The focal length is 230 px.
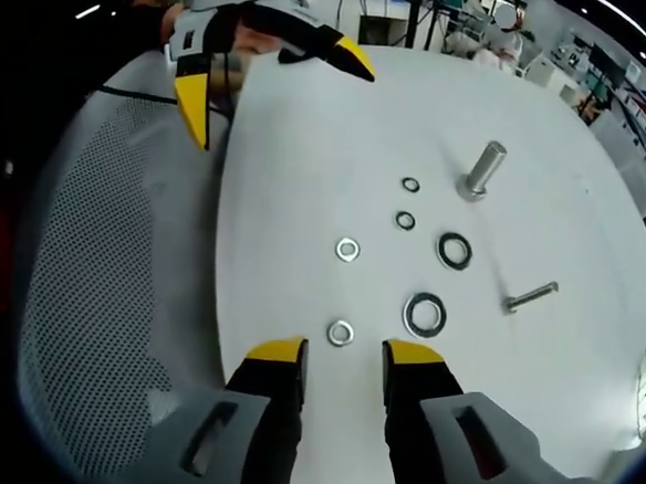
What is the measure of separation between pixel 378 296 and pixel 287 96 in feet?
0.957

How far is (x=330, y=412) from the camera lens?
5.11 inches

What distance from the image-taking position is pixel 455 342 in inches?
5.70

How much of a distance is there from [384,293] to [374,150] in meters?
0.148

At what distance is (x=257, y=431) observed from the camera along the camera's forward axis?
4.8cm

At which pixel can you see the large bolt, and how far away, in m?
(480,174), 0.173 m

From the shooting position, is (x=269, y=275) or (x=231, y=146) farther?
(x=231, y=146)

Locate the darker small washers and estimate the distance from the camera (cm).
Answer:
(405, 219), 19.2 cm

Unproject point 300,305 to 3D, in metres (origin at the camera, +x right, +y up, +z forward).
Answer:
(-0.017, -0.046, 0.164)

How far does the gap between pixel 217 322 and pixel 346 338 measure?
9.9cm

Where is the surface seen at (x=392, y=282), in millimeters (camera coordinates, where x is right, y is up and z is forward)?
(51, -30, 169)

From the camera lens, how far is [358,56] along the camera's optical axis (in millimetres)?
151

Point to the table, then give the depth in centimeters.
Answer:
(295, 189), 20.9 centimeters

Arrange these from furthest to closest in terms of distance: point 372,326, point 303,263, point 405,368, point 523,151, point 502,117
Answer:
point 502,117, point 523,151, point 303,263, point 372,326, point 405,368

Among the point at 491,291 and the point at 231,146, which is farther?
the point at 231,146

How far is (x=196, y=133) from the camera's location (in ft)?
0.332

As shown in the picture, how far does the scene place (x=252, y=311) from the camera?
0.537 feet

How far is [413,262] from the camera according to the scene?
0.573 ft

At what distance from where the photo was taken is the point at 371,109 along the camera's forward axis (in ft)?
0.869

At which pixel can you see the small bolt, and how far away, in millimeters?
[530, 296], 123 millimeters

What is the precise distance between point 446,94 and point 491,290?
0.325m
